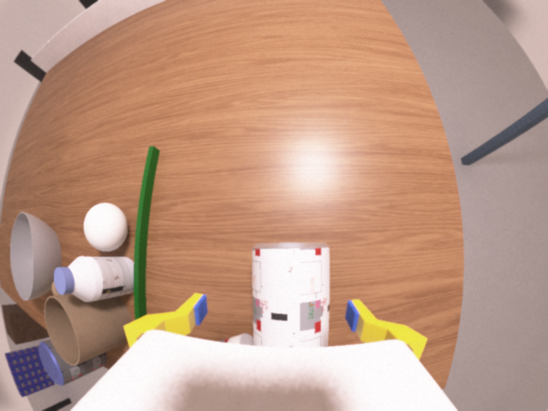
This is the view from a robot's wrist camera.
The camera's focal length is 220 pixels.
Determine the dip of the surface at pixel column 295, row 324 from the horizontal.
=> About 8°
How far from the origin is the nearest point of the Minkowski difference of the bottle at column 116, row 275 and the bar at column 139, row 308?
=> About 6 mm
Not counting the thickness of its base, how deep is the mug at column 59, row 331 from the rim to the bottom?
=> About 101 mm
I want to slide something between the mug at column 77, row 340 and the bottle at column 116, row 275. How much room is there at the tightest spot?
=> About 10 mm
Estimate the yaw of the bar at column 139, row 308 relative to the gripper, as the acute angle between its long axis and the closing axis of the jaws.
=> About 90°
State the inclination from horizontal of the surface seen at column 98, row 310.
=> About 90°
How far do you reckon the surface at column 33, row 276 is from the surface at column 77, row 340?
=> About 196 mm
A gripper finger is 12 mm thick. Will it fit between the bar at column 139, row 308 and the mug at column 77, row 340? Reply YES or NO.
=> YES
